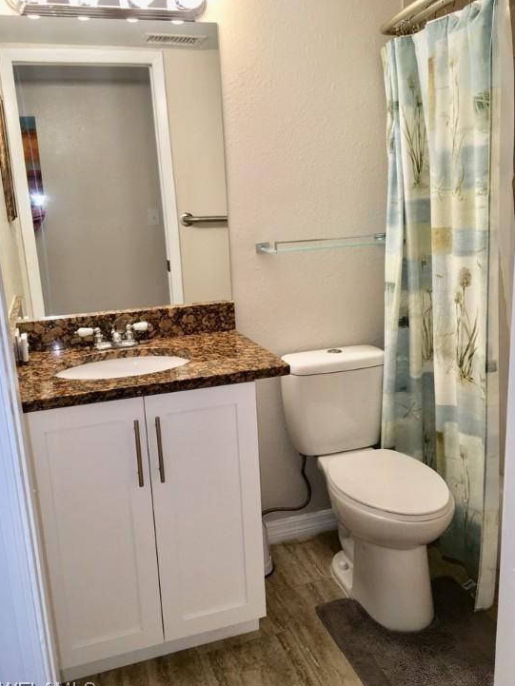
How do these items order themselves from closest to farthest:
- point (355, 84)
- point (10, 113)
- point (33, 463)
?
1. point (33, 463)
2. point (10, 113)
3. point (355, 84)

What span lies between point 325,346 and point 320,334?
0.18 ft

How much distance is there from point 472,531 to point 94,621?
1.22 m

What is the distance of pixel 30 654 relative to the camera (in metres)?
1.00

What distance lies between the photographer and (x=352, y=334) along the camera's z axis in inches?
93.1

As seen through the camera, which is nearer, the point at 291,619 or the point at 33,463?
the point at 33,463

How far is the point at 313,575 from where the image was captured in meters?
2.19

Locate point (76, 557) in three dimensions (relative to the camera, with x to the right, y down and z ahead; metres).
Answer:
(-0.49, 0.58, 1.60)

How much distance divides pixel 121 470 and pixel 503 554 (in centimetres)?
97

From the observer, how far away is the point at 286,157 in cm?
213

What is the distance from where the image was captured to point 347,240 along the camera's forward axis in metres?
2.25

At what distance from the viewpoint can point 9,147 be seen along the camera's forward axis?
184 centimetres

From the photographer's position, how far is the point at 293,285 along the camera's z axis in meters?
2.24

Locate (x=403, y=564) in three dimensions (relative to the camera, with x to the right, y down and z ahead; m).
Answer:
(0.45, 0.69, 1.85)

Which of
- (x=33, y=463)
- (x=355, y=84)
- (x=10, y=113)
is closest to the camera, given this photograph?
(x=33, y=463)

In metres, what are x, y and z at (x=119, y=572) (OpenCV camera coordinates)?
(-0.38, 0.64, 1.65)

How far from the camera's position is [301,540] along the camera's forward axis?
2.41 meters

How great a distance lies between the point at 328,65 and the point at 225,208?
63cm

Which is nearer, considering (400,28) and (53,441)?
(53,441)

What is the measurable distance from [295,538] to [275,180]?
141 cm

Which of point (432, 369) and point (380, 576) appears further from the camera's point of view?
point (432, 369)

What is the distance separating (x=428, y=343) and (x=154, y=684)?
1440mm

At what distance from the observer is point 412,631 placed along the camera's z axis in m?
1.88
